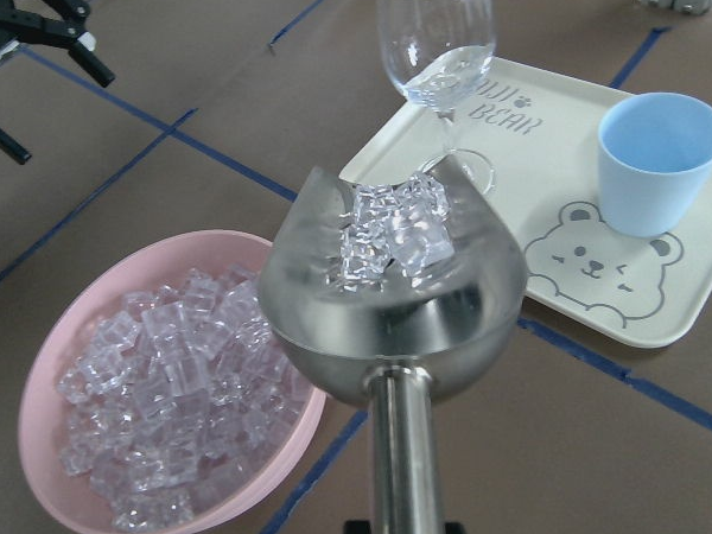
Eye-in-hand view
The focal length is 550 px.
Work out how much farther the spot at column 253, row 159 lies from the camera than the spot at column 609, row 146 does. Use cm. Number only. 17.4
How far does the spot at column 146, row 396 lie from the point of view of this shot? Use cm. Number only. 37.1
From the spot at column 393, row 470, how far is the spot at column 253, row 159? Use cm. Number only. 48.3
Tell me the distance from the camera to the spot at column 535, row 269. Use cm. Number only. 42.1
